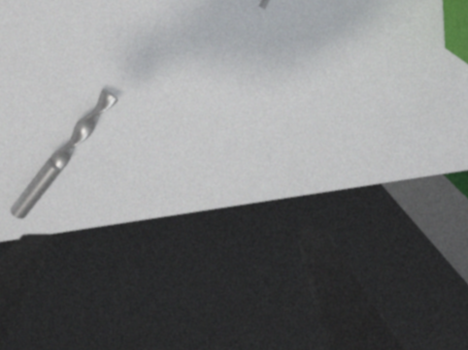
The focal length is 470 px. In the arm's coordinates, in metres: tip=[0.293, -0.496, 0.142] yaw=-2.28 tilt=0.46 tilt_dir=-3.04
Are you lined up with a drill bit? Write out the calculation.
Drill bit: pixel (61, 157)
Where the gripper would land: (109, 65)
Gap right in the image ≈ -0.025 m
Gap up in the image ≈ -0.034 m
Image right, in the arm's axes = (cos(yaw), sin(yaw)) = (cos(-2.28), sin(-2.28)) = (-0.651, -0.759)
Image up, in the arm's axes = (-sin(yaw), cos(yaw)) = (0.759, -0.651)
Move = gap right × image right + gap up × image up = -0.025 × (-0.651, -0.759) + (-0.034) × (0.759, -0.651) = (-0.010, 0.041) m
New position = tip + move = (0.293, -0.496) + (-0.010, 0.041) = (0.283, -0.455) m
Length of the move = √((-0.010)² + 0.041²) = 0.042 m
Lined up (within 0.02 m)? 0.042 ≥ 0.02, so no
